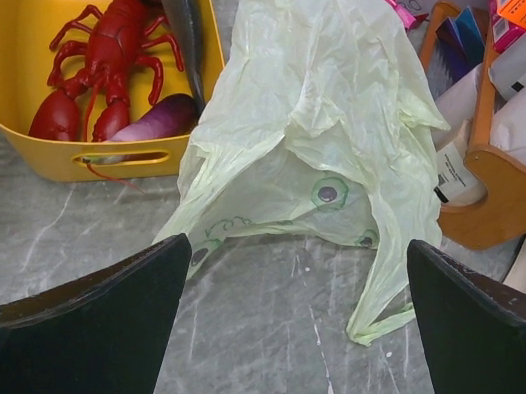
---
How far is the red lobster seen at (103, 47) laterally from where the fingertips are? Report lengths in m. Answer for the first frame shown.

Left 0.227 metres

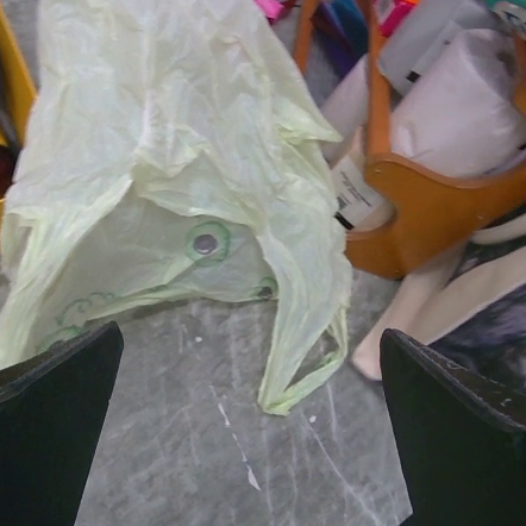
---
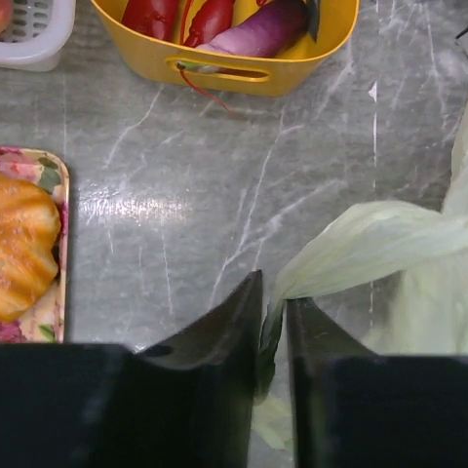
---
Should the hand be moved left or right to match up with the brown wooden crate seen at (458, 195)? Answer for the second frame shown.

Right

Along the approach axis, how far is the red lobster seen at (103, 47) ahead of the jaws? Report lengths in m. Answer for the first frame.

0.315 metres

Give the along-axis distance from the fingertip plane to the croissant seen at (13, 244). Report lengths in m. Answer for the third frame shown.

0.099 metres

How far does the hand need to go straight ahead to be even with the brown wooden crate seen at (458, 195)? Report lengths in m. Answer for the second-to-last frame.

0.270 metres

